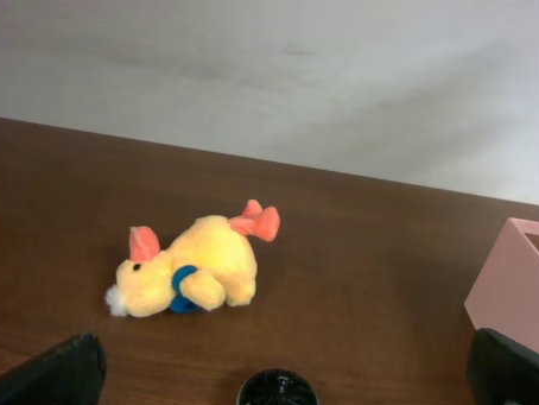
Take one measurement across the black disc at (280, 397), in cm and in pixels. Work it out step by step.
Actual size ≈ 5.0 cm
Endpoints: (238, 397), (316, 397)
Size in the image = 316 - 238 = 78 px
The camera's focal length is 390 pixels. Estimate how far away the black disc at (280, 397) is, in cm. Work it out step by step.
Distance from the camera = focal length × actual size / size in the image = 390 × 5.0 / 78 = 25.0 cm
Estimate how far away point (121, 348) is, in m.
0.283
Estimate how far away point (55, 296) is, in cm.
31.6
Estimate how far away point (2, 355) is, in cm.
26.4
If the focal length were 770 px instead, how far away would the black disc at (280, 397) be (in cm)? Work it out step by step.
Distance from the camera = focal length × actual size / size in the image = 770 × 5.0 / 78 = 49.4 cm
